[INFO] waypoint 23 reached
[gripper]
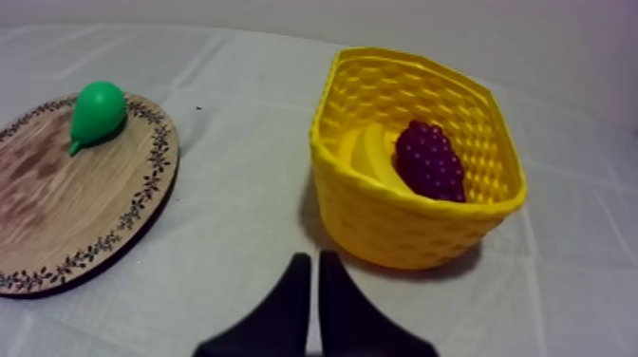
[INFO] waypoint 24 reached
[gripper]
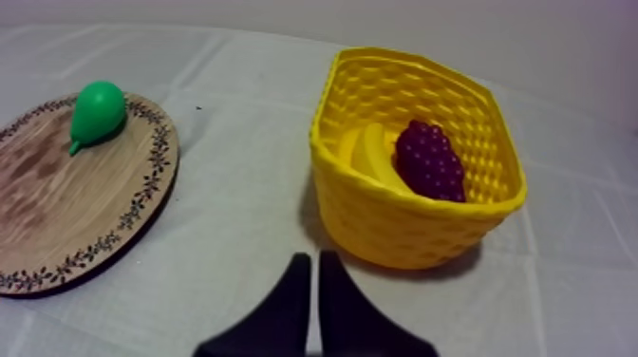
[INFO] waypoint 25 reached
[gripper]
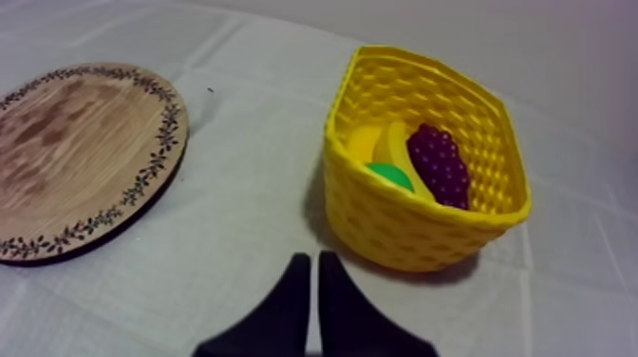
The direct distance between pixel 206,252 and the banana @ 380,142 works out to 0.219 metres.
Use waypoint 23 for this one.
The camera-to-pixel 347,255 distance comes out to 0.321 metres.
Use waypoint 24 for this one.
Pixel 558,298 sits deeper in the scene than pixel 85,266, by 0.057 metres.
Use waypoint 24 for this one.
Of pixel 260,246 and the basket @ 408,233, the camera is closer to the basket @ 408,233.
